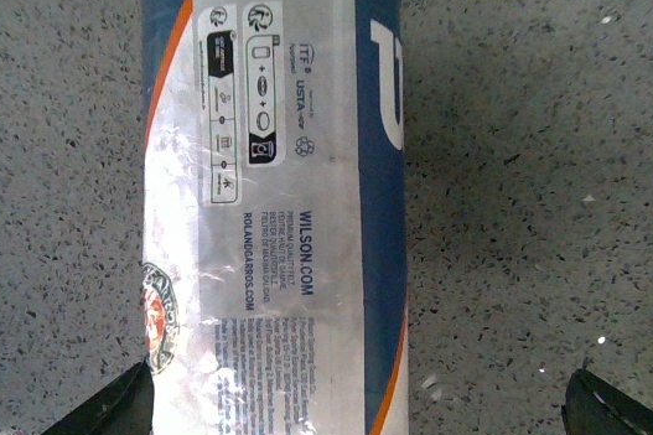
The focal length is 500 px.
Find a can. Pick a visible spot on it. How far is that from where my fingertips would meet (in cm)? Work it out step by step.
Where the fingertips would meet: pixel (347, 380), depth ≈ 10.0 cm
Can: pixel (276, 269), depth ≈ 11.6 cm
Ahead = object depth − fingertip depth = 11.6 − 10.0 = 1.6 cm
Right of the fingertips ≈ -1.5 cm
Down from the fingertips ≈ -2.3 cm
Total distance = √(ahead² + right² + down²) = √(1.6² + (-1.5)² + (-2.3)²) = 3.2 cm
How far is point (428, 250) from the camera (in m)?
0.179
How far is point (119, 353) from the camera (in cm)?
20.2
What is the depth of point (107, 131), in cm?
20.0
